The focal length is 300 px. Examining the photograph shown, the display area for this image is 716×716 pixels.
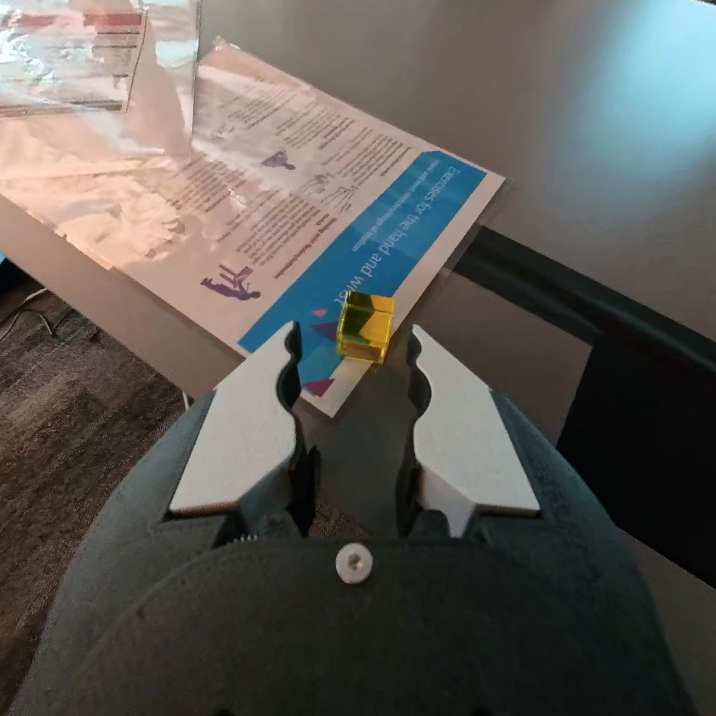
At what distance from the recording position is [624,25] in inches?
13.78

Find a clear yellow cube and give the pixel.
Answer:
[365,328]

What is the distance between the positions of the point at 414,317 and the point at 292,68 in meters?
0.276

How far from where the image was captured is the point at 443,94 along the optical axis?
269 millimetres

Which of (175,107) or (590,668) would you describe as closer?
(590,668)

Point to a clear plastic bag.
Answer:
[77,58]

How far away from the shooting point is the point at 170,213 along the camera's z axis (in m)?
0.191

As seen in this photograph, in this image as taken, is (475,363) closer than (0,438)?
Yes

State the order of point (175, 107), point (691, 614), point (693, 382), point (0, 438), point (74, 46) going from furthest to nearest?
point (0, 438) → point (74, 46) → point (175, 107) → point (693, 382) → point (691, 614)

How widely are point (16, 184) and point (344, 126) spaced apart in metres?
0.226

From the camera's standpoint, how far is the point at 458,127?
0.249m

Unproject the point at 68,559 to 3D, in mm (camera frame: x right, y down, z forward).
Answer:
(-754, 527, 783)

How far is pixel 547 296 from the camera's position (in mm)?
182

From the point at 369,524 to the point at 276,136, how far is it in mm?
269

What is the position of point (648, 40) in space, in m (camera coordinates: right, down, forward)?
(0.325, -0.355, 0.337)

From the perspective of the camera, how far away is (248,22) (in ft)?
0.994

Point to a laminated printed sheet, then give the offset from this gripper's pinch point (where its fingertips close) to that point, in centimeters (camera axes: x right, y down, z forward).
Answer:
(310,201), offset (-3.3, -9.1, 5.1)

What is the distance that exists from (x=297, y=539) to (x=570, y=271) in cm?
21.8

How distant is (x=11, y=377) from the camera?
96.8 cm

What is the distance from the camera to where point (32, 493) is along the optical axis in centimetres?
83.9
